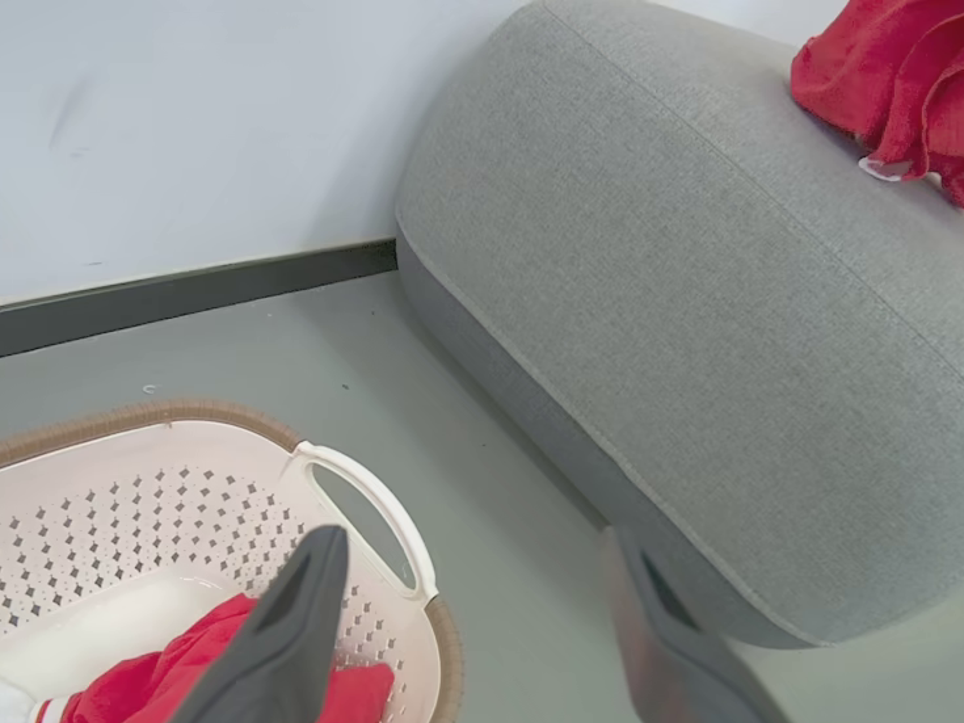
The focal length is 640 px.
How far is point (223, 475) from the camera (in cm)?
37.6
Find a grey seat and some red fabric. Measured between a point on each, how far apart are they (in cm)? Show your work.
Grey seat: pixel (758, 332), depth ≈ 44.0 cm
Red fabric: pixel (956, 80), depth ≈ 40.1 cm
Gap across the image ≈ 20.0 cm
Depth gap = 44.0 - 40.1 = 3.9 cm
Straight-line distance = √(gap across the image² + depth gap²) = √(20.0² + 3.9²) = 20.4 cm
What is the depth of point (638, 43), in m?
0.469
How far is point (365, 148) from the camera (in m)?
0.579
